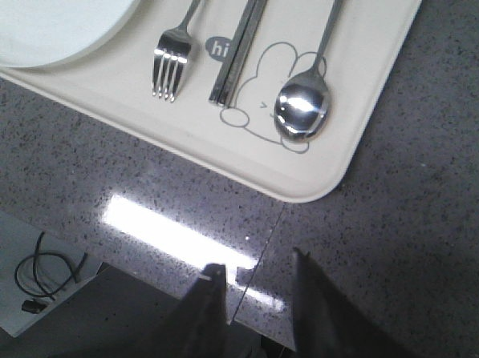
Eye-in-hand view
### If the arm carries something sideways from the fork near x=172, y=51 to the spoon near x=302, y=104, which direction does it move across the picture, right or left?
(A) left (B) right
B

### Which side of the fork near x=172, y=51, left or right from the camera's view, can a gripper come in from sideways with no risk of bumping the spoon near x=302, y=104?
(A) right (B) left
B

